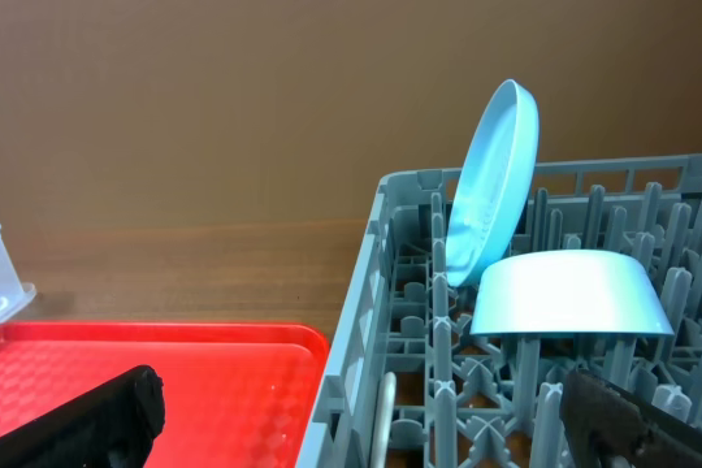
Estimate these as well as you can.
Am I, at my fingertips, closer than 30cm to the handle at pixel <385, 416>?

yes

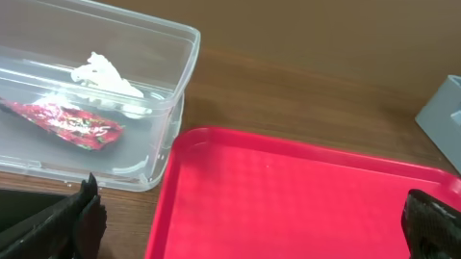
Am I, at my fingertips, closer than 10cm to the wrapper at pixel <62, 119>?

no

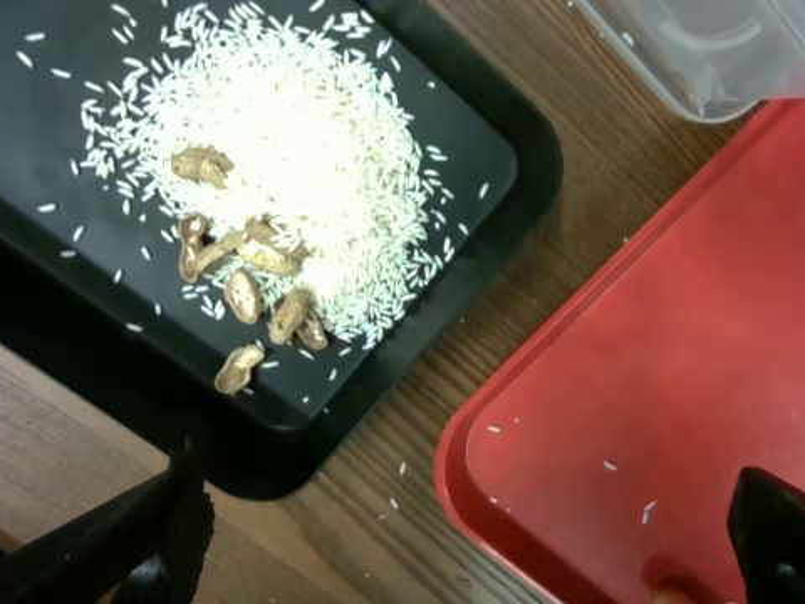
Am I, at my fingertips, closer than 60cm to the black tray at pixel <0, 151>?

yes

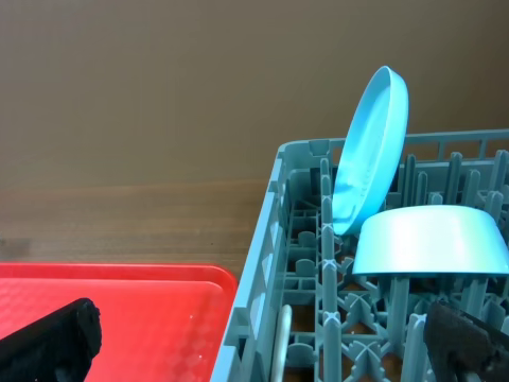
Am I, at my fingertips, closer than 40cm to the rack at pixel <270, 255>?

yes

